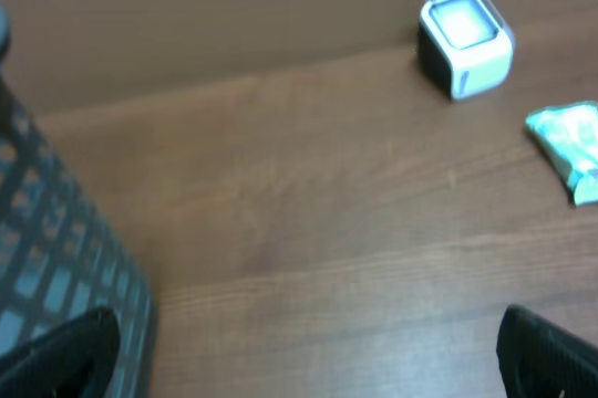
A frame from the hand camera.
Operator: If the end effector travels 20 cm straight along where it's pointed, does it stop short of the grey basket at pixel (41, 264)? Write 1 for yes and 0 for no.
Robot: 0
Operator: Which direction and how far sideways to align the fingertips with the grey basket? Tell me briefly.
Robot: About 13.8 cm left, I think.
